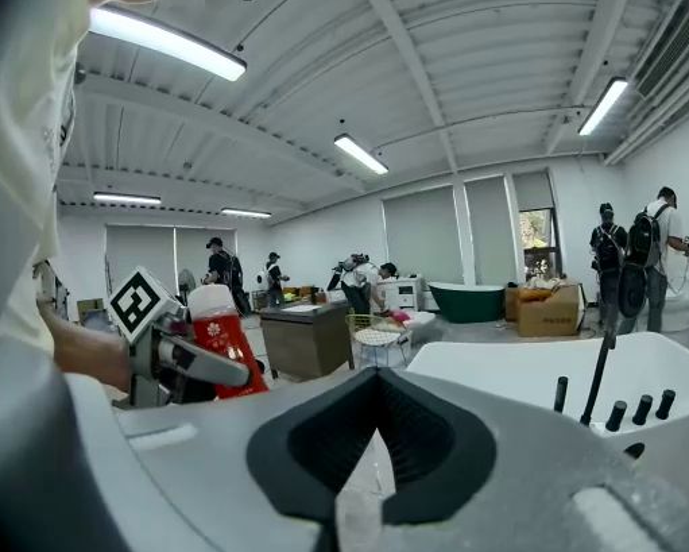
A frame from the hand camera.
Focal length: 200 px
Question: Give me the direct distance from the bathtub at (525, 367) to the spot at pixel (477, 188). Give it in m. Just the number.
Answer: 3.34

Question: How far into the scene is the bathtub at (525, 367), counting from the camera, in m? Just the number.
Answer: 0.69

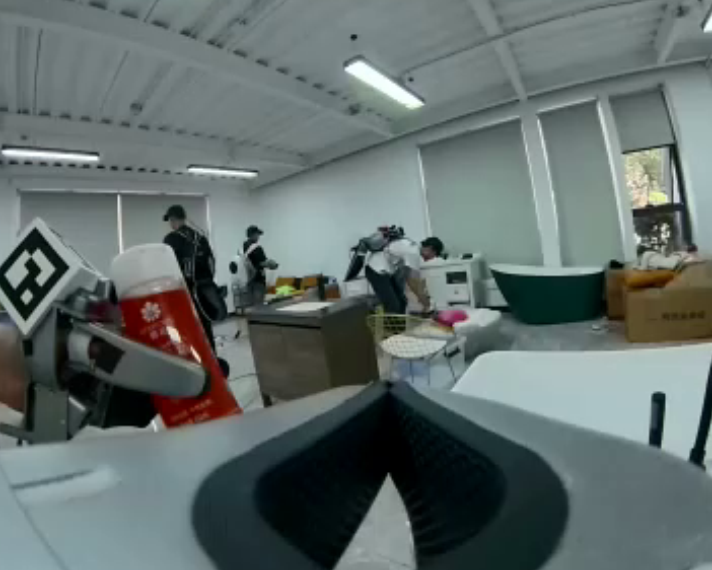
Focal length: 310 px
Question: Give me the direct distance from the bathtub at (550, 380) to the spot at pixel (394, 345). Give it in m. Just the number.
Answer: 0.96

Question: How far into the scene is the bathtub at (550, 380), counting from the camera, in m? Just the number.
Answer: 1.00

